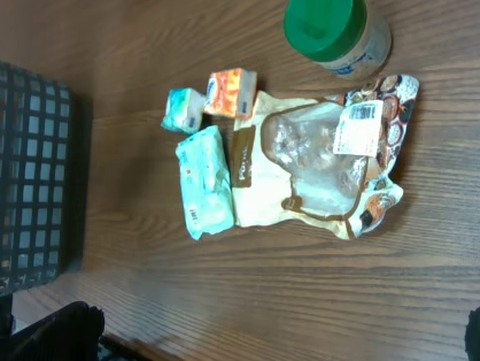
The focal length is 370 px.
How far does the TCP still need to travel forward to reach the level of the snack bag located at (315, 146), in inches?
About 10.7 in.
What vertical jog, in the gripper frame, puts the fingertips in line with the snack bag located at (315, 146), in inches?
1.7 in down.
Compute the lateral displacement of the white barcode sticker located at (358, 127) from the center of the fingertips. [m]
0.058 m to the right.
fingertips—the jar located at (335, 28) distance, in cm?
About 24.9 cm.
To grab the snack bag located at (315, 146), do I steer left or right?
Right.
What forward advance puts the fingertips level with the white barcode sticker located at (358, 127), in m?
About 0.247 m.
